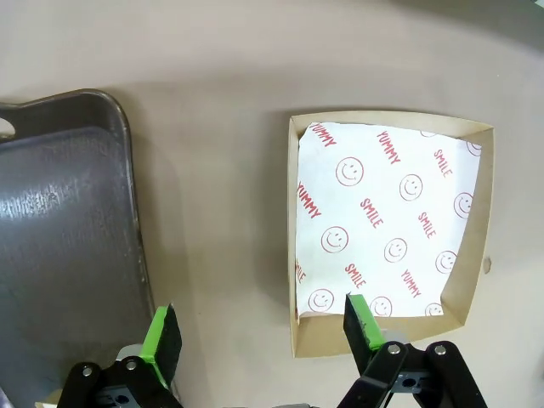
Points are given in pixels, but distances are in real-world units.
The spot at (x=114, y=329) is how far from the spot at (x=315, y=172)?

178 mm

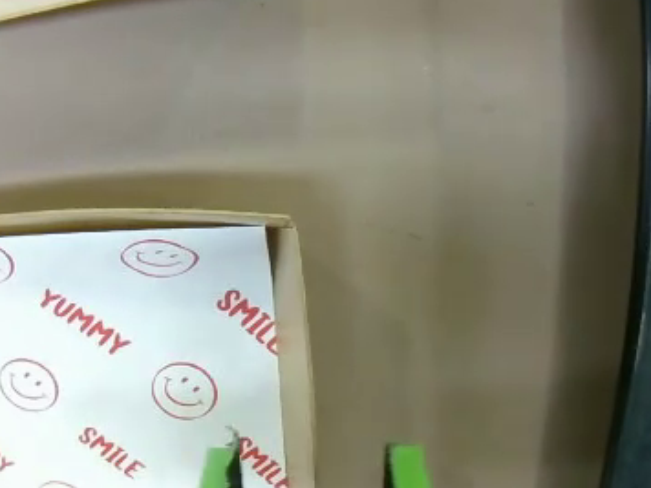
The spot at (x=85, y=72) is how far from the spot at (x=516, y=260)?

113 mm

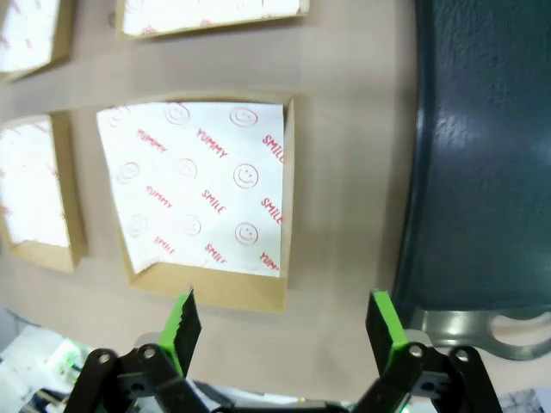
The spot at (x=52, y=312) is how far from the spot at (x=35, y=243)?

105 mm

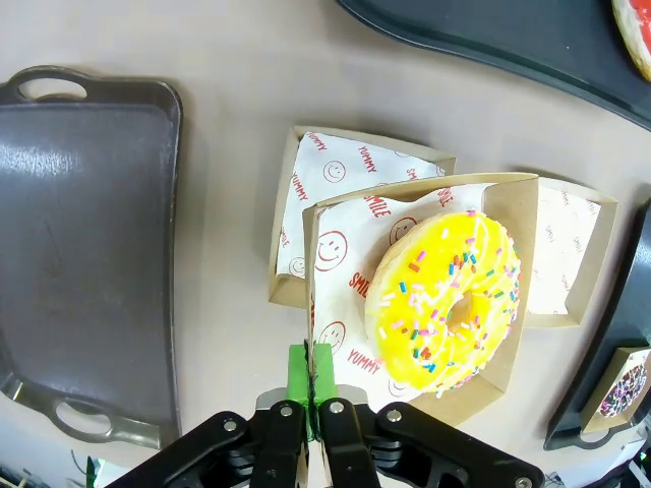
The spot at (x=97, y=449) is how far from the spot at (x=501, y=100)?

633 mm

